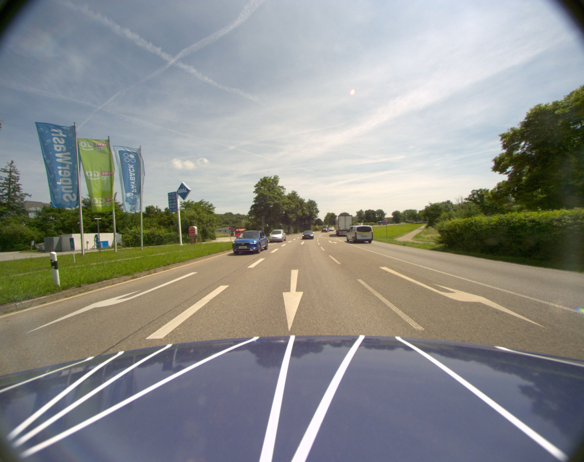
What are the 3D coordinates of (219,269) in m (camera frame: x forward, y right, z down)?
(9.54, -3.43, 1.68)

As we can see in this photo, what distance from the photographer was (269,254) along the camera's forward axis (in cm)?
1484

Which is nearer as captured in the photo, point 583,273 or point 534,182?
point 583,273

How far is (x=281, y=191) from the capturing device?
49.2 metres

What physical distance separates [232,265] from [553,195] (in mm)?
19183

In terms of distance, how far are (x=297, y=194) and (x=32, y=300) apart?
2390 inches

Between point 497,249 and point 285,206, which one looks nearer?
point 497,249

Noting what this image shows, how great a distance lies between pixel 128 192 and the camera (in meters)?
18.5

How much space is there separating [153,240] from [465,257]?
34.7 metres

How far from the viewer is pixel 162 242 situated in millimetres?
30635

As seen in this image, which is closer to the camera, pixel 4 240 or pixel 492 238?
pixel 492 238

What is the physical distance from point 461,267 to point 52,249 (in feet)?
148

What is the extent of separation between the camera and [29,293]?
5424 millimetres

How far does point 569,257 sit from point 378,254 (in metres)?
7.05

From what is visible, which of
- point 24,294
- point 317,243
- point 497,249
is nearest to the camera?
point 24,294

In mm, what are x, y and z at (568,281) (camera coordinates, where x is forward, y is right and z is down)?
(5828, 7829, 1372)

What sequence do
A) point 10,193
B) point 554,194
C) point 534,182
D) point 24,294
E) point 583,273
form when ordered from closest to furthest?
point 24,294
point 583,273
point 554,194
point 534,182
point 10,193

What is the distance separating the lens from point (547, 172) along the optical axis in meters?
13.1

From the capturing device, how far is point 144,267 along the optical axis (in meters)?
8.91

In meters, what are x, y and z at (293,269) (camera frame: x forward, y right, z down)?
(8.68, -0.01, 1.54)

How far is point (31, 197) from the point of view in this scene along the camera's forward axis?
4068cm

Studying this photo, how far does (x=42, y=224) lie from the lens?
130ft

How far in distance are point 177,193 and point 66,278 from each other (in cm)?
1830
